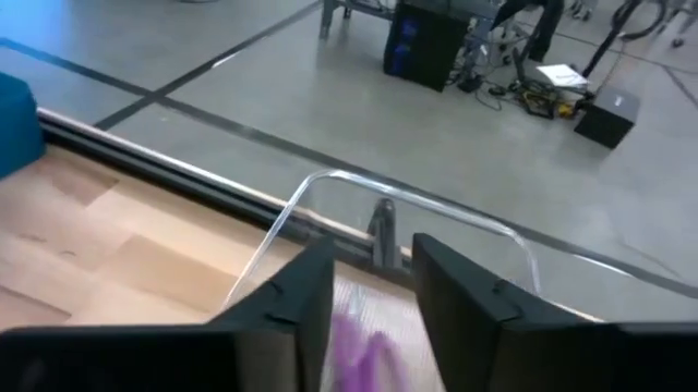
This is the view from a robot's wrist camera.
closer to camera (the spot at <165, 88> vs the spot at <416, 56>): spot at <165, 88>
farther from camera (the spot at <553, 81> vs the spot at <682, 235>): spot at <553, 81>
the spot at <168, 27> depth from viewpoint (metres): 2.5
farther target (the spot at <227, 362>, the spot at <611, 198>): spot at <611, 198>
